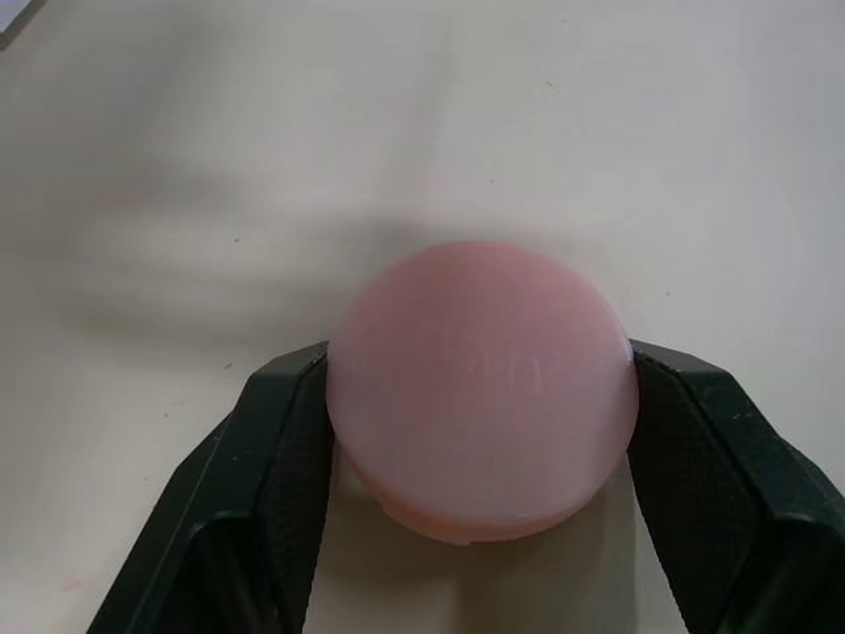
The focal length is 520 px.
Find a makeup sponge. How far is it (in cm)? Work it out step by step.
Location: (481, 391)
Opposite edges: (347, 458), (618, 322)
Size in the image = √((618 - 347)² + (458 - 322)²) = 303 px
True size ≈ 4.8 cm
Distance from the camera = focal length × true size / size in the image = 520 × 4.8 / 303 = 8.2 cm
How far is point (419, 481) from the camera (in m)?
0.072
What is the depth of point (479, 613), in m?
0.086
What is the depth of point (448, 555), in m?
0.090
